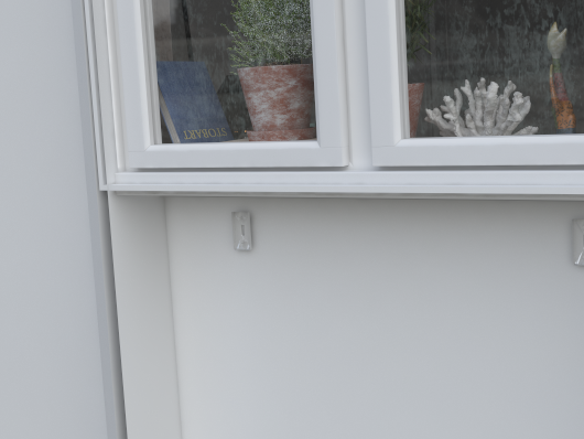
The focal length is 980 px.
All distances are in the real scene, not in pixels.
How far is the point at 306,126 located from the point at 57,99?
2.31ft

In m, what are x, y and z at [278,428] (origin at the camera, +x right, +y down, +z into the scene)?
(-0.03, 0.42, 1.97)

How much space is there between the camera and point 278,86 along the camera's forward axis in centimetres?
172

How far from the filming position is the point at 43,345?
2.27 meters

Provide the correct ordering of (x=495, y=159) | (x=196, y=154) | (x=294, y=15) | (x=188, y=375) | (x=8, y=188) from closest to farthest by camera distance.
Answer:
1. (x=495, y=159)
2. (x=294, y=15)
3. (x=196, y=154)
4. (x=188, y=375)
5. (x=8, y=188)

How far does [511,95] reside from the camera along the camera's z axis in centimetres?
151

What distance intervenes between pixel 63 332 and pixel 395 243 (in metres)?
0.87

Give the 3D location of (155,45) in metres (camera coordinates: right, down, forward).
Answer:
(-0.26, -0.33, 1.84)

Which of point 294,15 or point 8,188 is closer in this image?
point 294,15

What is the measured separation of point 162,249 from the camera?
6.64 feet

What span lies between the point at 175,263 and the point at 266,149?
1.41ft

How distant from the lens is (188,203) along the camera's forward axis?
78.6 inches

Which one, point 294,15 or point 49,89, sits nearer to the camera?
point 294,15

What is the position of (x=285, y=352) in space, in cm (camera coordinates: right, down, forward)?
(-1, 26, 193)

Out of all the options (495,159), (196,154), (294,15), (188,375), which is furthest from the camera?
(188,375)

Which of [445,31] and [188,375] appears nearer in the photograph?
[445,31]

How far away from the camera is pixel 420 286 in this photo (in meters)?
1.76

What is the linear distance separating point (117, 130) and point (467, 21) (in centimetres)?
73

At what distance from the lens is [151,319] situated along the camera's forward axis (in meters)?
2.00

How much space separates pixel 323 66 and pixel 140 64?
15.5 inches

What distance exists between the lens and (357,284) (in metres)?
1.82

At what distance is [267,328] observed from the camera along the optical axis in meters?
1.94

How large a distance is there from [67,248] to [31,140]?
26 cm
